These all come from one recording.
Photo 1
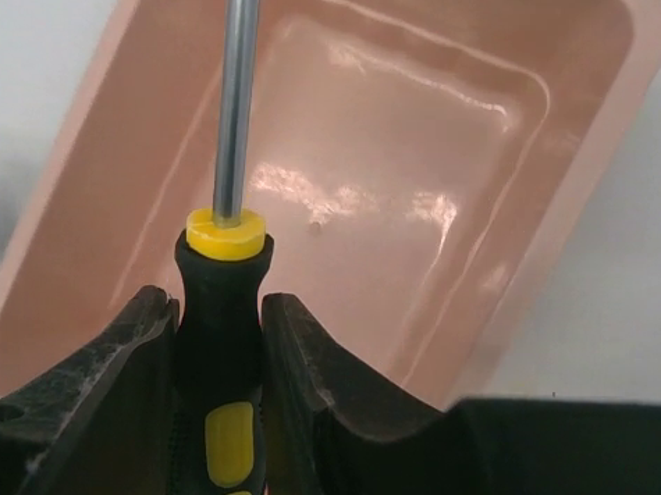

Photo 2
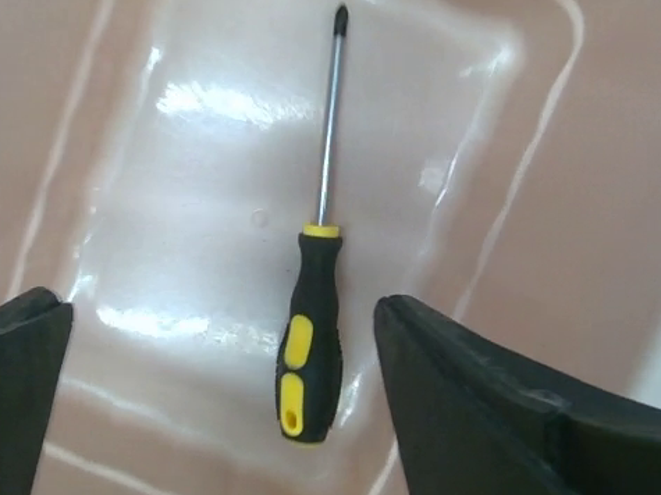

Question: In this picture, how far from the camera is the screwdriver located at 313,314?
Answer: Around 28.1 centimetres.

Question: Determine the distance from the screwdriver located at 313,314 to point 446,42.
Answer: Around 13.7 centimetres.

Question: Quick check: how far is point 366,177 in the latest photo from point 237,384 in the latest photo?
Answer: Around 12.0 centimetres.

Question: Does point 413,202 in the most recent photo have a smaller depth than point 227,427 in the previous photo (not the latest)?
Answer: No.

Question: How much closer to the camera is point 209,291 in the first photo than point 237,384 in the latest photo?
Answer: 17.8 centimetres.

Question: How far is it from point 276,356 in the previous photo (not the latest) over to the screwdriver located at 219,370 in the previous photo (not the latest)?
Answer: Around 2.3 centimetres.

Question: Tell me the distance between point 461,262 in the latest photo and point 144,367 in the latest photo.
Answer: Around 16.4 centimetres.

